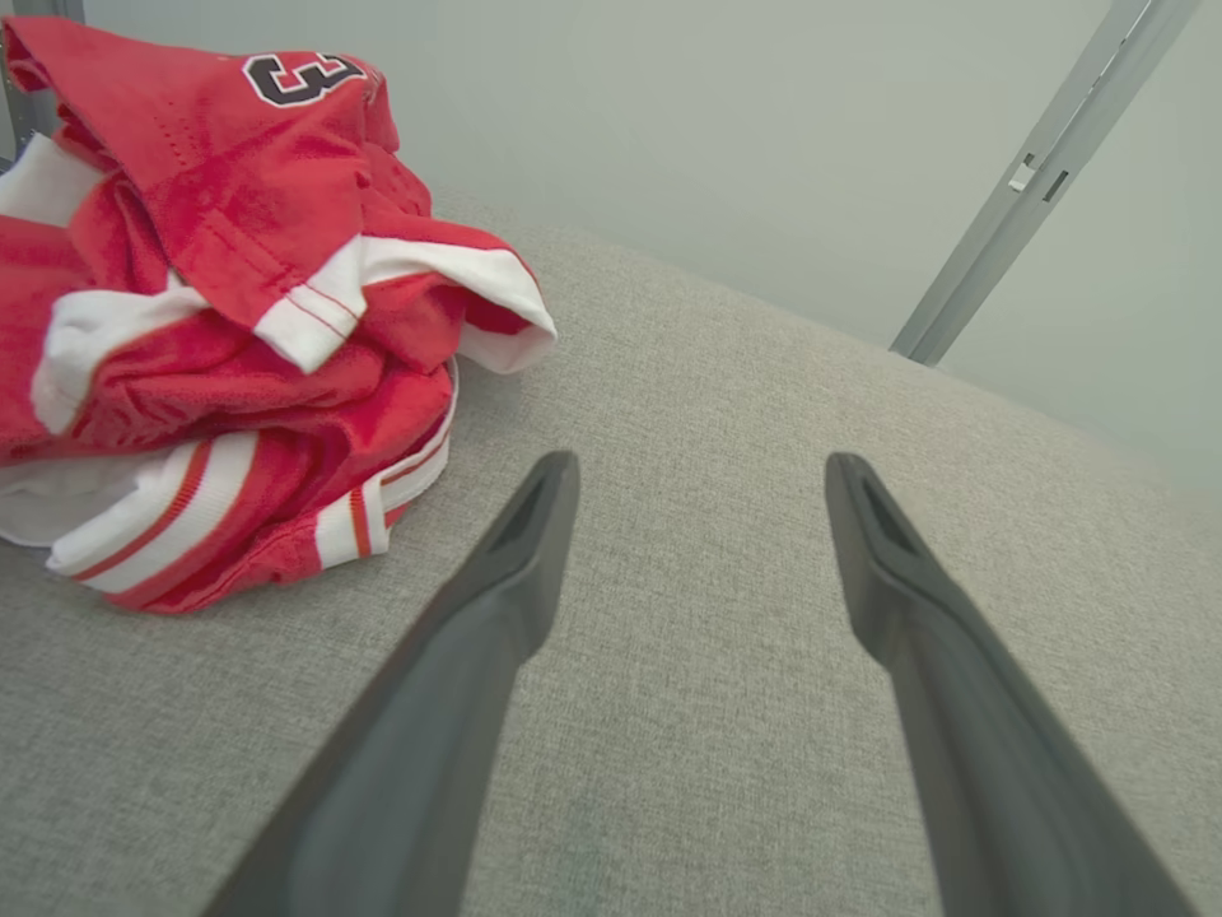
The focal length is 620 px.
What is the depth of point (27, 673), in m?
0.142
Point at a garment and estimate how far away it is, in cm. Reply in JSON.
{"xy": [175, 320], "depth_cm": 13.7}
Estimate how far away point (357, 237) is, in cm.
15.8
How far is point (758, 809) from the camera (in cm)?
17.9
